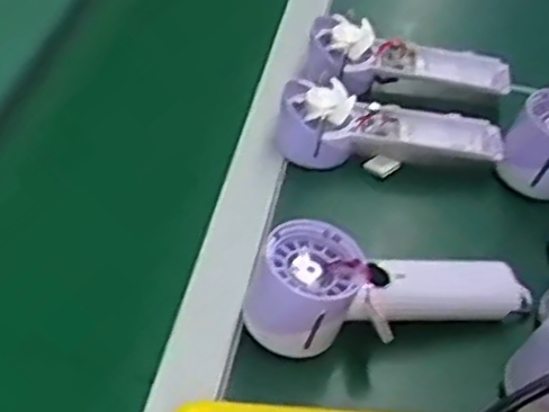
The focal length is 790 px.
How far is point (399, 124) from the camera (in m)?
0.62
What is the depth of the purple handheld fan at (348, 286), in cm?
51.2
